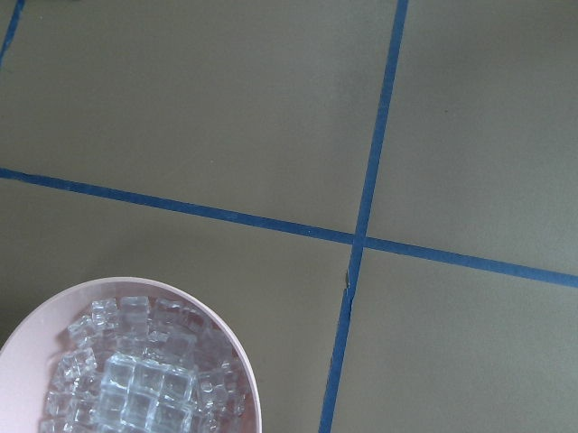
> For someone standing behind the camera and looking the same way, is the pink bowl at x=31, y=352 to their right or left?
left
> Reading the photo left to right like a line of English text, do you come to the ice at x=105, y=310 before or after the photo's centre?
before
